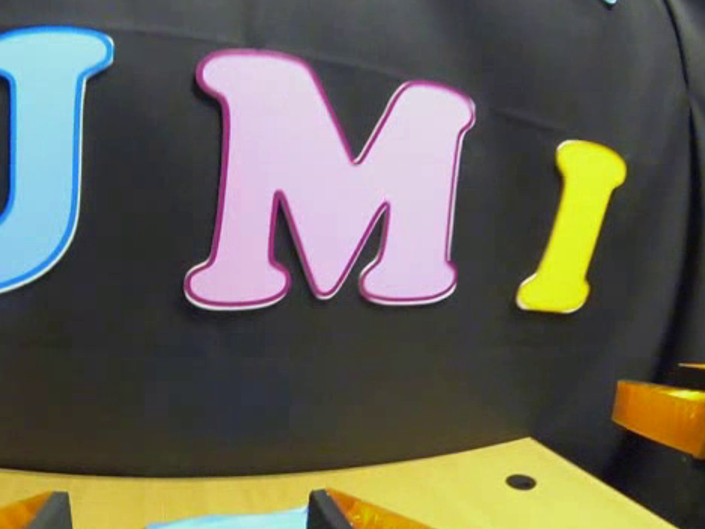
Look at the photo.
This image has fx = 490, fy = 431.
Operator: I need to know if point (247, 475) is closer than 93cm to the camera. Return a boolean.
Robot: true
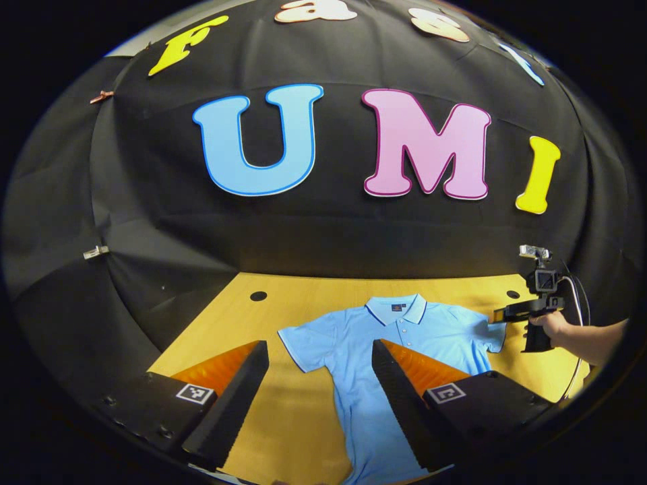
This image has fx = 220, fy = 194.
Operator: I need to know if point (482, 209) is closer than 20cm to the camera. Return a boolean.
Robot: false
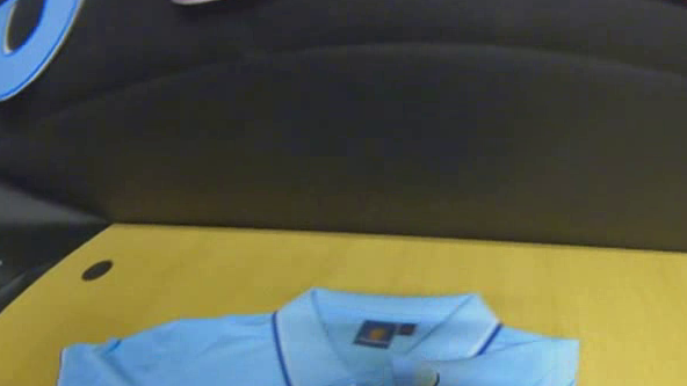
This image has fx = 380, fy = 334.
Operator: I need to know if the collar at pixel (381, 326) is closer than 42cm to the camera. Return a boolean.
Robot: true
